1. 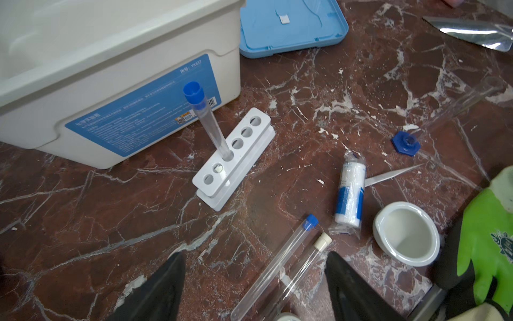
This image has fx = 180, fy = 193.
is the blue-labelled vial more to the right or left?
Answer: Right.
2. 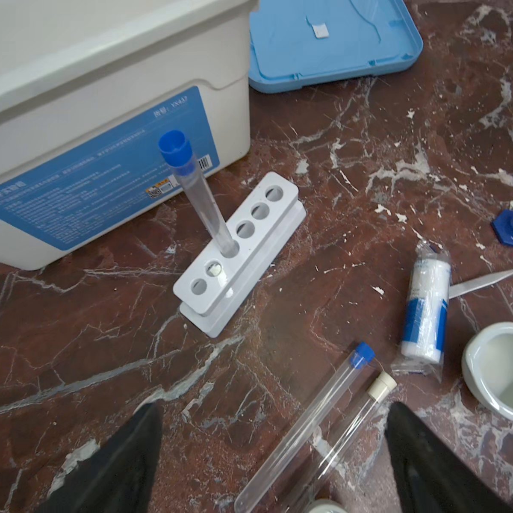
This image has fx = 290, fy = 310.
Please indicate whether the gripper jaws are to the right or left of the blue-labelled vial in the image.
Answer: Left.
